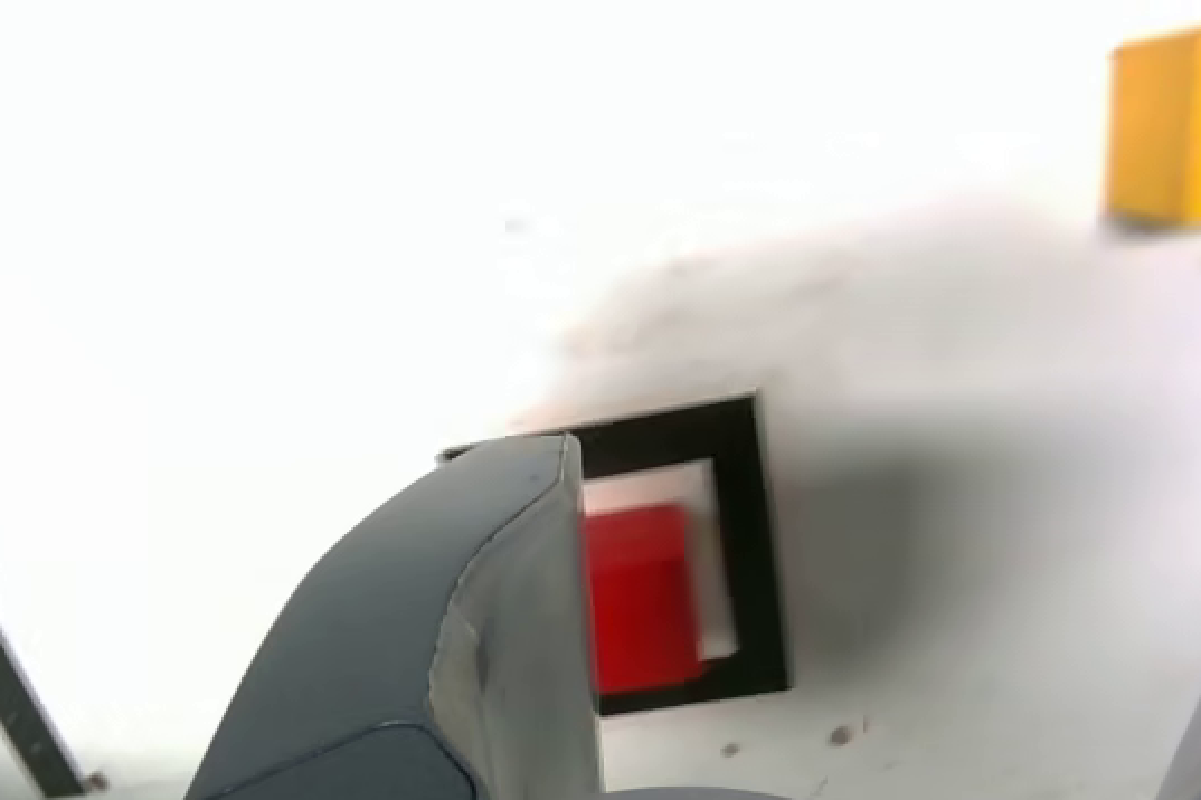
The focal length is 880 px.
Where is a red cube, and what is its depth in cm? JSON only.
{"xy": [638, 600], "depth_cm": 23.7}
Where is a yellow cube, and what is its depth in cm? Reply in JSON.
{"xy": [1199, 130], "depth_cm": 18.9}
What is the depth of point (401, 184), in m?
0.236
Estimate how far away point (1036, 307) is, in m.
0.243
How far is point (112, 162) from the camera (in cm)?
23.7
